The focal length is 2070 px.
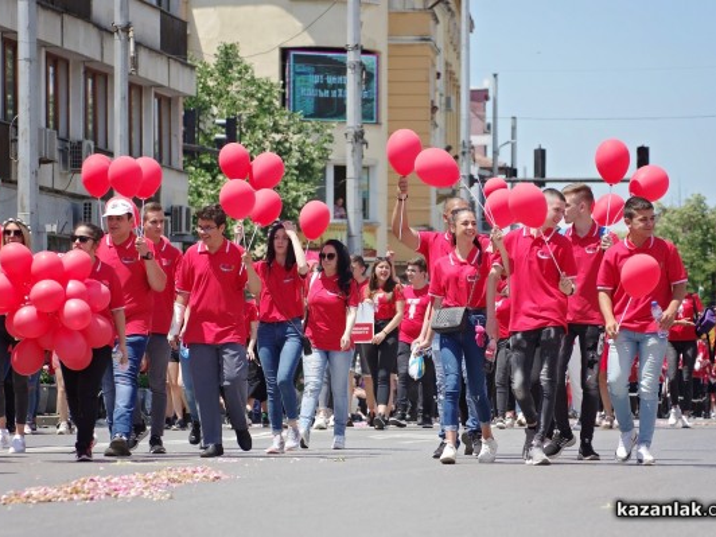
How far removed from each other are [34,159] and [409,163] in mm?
12091

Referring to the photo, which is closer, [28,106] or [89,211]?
[28,106]

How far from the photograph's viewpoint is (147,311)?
55.8ft

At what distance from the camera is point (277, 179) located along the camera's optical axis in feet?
60.3

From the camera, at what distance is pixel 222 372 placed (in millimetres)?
16675

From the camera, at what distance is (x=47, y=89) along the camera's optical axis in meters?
39.1

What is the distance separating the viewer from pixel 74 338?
15.9m

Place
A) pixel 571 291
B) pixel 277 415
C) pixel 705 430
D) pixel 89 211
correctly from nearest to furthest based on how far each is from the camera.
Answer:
1. pixel 571 291
2. pixel 277 415
3. pixel 705 430
4. pixel 89 211

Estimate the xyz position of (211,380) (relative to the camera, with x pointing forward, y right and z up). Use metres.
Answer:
(16.66, -1.17, -0.90)

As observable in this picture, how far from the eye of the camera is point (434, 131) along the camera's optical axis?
72.1m

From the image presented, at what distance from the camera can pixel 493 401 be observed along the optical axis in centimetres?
3106

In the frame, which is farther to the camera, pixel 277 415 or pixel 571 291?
pixel 277 415

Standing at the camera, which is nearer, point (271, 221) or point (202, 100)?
point (271, 221)

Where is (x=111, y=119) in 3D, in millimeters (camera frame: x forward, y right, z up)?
(43298, -5153, 3117)

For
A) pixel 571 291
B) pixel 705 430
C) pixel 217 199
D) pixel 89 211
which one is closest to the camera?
pixel 571 291

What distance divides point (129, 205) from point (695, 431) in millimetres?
9494

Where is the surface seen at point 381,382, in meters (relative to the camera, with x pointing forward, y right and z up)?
(26.81, 0.30, -1.48)

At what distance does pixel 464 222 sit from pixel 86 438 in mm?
3389

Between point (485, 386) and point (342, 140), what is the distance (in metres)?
50.0

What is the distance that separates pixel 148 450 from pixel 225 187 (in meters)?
2.64

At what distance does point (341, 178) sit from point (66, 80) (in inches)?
1072

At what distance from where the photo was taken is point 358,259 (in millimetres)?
25844

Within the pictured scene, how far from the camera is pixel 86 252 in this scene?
16523 mm
